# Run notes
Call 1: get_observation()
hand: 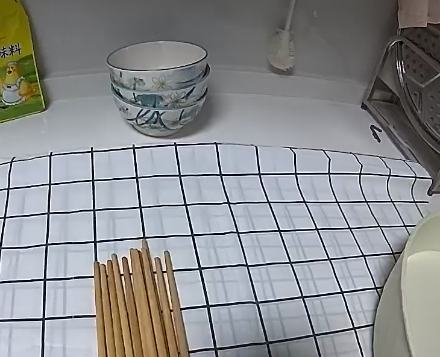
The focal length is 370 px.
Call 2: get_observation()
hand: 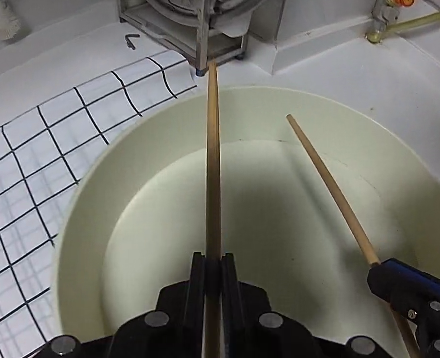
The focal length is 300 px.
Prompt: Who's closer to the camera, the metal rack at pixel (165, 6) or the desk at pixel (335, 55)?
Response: The metal rack.

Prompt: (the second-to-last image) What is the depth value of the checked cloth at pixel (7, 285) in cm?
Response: 27.7 centimeters.

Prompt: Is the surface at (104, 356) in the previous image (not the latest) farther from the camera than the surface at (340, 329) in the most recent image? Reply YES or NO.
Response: YES.

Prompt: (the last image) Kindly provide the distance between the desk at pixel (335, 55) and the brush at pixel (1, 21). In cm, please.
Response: 51.3 centimeters.

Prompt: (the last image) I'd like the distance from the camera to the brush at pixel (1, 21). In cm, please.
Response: 28.9 centimeters.

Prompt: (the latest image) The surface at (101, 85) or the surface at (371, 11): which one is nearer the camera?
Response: The surface at (101, 85).

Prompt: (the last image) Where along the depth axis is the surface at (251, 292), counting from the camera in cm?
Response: 9.4 centimeters.

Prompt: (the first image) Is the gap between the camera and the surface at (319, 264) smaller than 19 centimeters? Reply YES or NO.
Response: NO.

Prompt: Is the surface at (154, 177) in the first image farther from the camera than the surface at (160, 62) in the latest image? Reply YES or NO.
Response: YES.

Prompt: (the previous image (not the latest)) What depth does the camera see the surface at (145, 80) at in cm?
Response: 38.4 centimeters.

